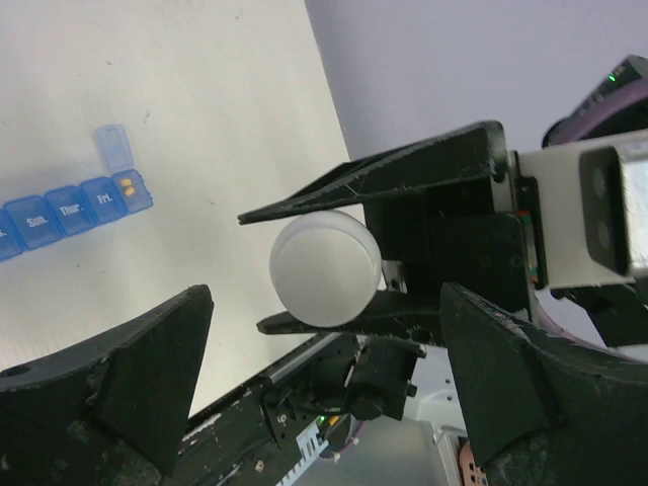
How far apart, point to point, are the point at 122,460 and the point at 279,66, in metres? Reply in plain English.
Answer:
Close to 0.61 metres.
which is nearer, the point at 500,322 or the point at 276,356
Reply in plain English.
Answer:
Pretty sure it's the point at 500,322.
Estimate the camera's range to the point at 279,66. Measure in metres. Reply in plain English.
Answer:
It's 0.60 metres away.
How far apart are the point at 276,356 and the point at 195,182 in real space, point to point, in metres? Reply in plain English.
Answer:
It's about 0.23 metres.
Along the viewing direction, how far away is the point at 122,460, in metres? Reply in plain English.
Answer:
Somewhere near 0.08 metres.
